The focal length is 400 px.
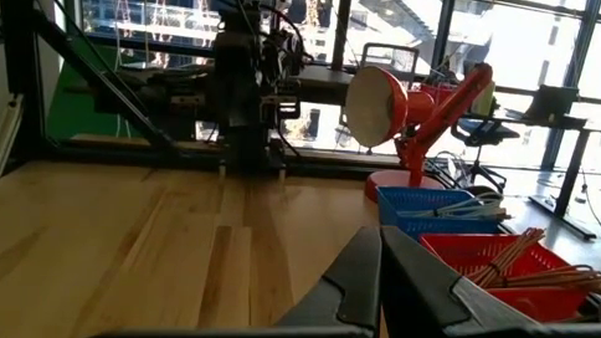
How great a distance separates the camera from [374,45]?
3.339 metres

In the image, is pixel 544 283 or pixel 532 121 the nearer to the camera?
pixel 544 283

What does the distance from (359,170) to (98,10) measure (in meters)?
3.401

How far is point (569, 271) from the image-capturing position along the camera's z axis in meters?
0.368

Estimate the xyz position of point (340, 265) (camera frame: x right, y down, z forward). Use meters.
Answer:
(0.008, 0.019, 0.079)

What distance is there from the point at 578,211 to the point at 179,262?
11.710 feet

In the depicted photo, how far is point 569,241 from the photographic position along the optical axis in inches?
100.57

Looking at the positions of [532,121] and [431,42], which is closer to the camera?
[532,121]

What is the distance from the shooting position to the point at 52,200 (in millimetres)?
579

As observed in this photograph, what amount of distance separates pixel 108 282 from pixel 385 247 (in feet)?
1.299

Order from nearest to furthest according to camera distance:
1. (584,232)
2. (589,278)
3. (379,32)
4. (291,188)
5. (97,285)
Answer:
(589,278), (97,285), (291,188), (584,232), (379,32)

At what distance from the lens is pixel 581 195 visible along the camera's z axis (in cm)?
340.9

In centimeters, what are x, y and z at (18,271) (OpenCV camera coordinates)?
(-27.4, 10.0, 42.2)

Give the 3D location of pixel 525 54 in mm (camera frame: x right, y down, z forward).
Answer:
(2261, -1156, 3798)

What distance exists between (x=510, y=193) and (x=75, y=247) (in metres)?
3.559

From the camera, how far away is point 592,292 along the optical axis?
369 mm

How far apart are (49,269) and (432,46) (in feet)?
12.378

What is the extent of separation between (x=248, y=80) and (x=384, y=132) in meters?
0.216

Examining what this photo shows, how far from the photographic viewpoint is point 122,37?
3.471 m

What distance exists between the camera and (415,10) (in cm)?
356.3

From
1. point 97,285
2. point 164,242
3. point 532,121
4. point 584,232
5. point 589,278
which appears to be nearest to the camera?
point 589,278

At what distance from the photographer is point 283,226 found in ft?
1.855

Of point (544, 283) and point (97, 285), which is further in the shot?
point (97, 285)
